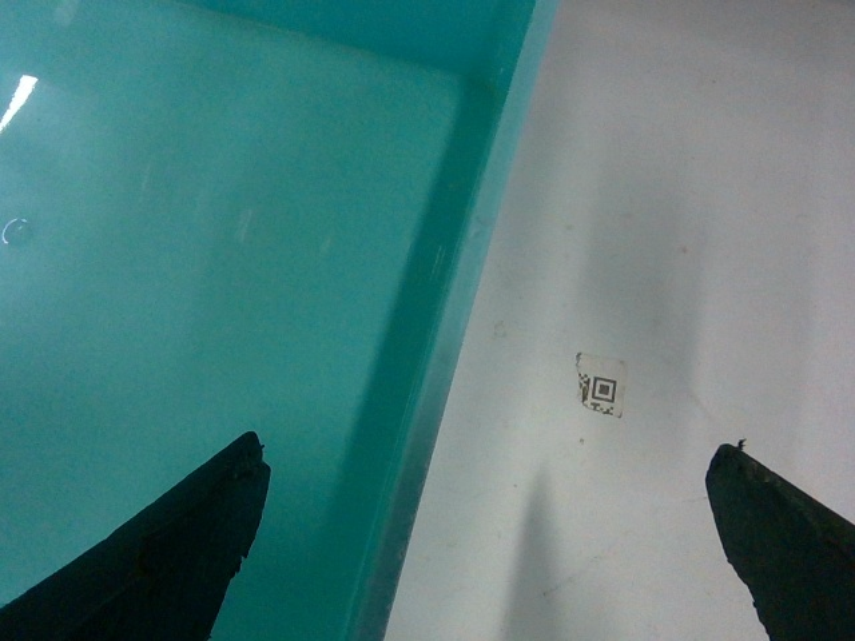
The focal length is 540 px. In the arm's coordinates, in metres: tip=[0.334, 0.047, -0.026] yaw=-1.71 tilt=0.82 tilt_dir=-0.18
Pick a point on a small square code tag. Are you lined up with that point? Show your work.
Small square code tag: pixel (600, 386)
Going straight down, the gripper lands at: (458, 467)
Gap right in the picture ≈ 0.048 m
Gap up in the picture ≈ 0.027 m
Picture right, in the arm's axes = (cos(yaw), sin(yaw)) = (cos(-1.71), sin(-1.71)) = (-0.139, -0.990)
Picture up, in the arm's axes = (-sin(yaw), cos(yaw)) = (0.990, -0.139)
Move = gap right * picture right + gap up * picture up = 0.048 * (-0.139, -0.990) + 0.027 * (0.990, -0.139) = (0.020, -0.051) m
Goal = tip + move = (0.334, 0.047) + (0.020, -0.051) = (0.354, -0.004) m
Distance to move = sqrt(0.020^2 + (-0.051)^2) = 0.055 m
Lined up (within 0.02 m)? 0.055 >= 0.02, so no
